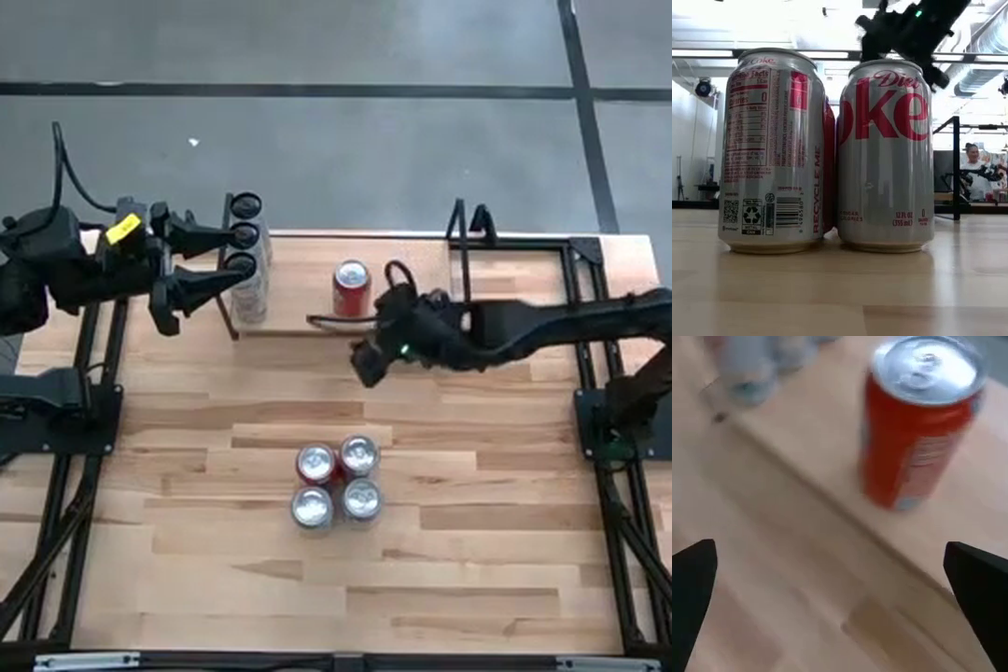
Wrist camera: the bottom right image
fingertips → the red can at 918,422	0.088 m
